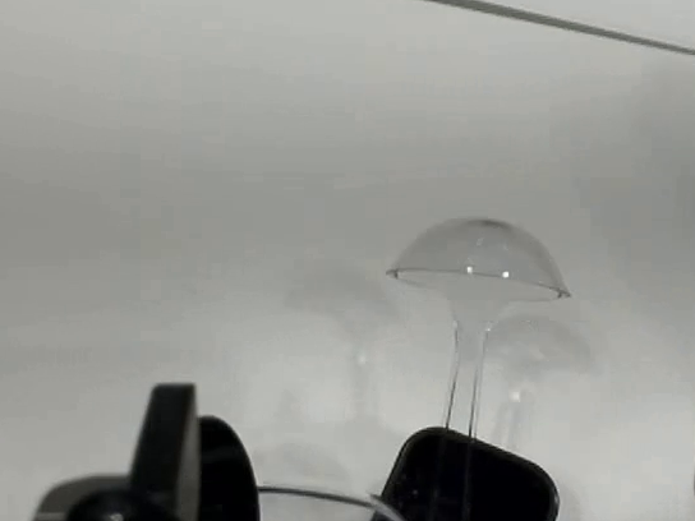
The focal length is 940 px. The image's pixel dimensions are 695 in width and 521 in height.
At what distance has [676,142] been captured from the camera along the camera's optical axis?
561 mm

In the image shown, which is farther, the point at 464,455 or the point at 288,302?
the point at 288,302

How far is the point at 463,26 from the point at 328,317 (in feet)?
0.71

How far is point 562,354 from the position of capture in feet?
1.64

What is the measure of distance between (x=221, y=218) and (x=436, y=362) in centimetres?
14.8

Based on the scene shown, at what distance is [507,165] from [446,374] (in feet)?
0.44

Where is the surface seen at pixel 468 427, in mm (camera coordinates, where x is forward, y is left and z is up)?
(482, -61, -86)

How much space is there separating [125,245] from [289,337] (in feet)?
0.36

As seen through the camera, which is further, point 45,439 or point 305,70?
point 305,70

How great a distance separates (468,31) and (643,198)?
15.2cm

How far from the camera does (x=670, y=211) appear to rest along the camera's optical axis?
54.1cm

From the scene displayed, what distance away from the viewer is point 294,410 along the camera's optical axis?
0.48 m

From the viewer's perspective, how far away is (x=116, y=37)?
1.983 feet

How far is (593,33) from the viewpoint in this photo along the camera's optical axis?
0.60 m

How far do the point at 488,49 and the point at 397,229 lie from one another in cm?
14.0

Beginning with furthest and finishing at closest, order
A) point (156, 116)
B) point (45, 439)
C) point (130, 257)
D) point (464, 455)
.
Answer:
1. point (156, 116)
2. point (130, 257)
3. point (45, 439)
4. point (464, 455)

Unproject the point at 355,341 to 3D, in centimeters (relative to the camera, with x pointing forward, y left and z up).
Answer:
(50.3, -0.4, -4.4)

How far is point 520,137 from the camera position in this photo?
0.56 meters

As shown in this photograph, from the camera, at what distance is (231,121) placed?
0.57 metres

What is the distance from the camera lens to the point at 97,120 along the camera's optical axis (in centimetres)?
57.3

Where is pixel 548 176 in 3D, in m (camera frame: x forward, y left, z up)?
(0.551, -0.114, 0.047)

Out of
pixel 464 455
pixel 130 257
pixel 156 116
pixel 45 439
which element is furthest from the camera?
pixel 156 116

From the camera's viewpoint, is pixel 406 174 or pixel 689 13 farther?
pixel 689 13
